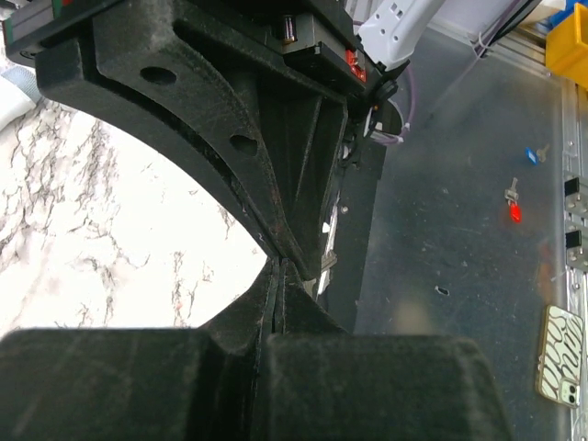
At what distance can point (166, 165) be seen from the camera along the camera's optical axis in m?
0.496

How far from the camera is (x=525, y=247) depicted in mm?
628

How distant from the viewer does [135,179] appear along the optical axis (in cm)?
47.9

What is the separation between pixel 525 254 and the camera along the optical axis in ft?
2.045

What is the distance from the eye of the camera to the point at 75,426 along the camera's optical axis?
0.029 metres

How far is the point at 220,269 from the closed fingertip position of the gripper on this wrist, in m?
0.344

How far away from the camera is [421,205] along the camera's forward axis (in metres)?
0.592

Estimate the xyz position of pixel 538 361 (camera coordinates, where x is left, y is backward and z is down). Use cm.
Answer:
(-38.7, -56.7, 21.8)

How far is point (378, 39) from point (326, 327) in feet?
1.455

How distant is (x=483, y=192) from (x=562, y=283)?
0.212 metres

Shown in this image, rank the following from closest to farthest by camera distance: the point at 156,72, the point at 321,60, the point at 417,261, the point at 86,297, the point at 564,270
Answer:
the point at 156,72, the point at 321,60, the point at 86,297, the point at 417,261, the point at 564,270

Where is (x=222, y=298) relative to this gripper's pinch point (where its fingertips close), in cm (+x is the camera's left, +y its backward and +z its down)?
(8.9, -31.9, 7.6)

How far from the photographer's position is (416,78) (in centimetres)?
67.0

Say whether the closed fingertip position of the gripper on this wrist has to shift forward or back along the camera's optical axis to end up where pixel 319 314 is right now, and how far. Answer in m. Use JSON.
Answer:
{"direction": "back", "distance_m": 0.058}

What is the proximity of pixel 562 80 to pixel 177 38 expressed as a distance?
0.983m

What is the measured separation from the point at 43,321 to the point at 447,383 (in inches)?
19.36

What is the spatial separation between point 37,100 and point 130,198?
16.8 centimetres

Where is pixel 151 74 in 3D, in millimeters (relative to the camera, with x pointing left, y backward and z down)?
(33, -82, -34)

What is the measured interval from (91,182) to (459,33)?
73.9cm

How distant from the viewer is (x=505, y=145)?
683 millimetres

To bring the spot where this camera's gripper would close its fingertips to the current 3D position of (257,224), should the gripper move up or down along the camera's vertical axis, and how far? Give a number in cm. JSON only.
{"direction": "up", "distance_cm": 1.9}

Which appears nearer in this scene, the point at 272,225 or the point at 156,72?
the point at 156,72

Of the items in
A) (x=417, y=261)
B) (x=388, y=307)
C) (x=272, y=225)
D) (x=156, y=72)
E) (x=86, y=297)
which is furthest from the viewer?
(x=417, y=261)

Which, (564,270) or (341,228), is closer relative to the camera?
(341,228)

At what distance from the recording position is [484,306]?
572 millimetres

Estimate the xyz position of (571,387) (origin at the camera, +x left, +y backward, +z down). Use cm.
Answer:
(-43.3, -56.2, 25.6)
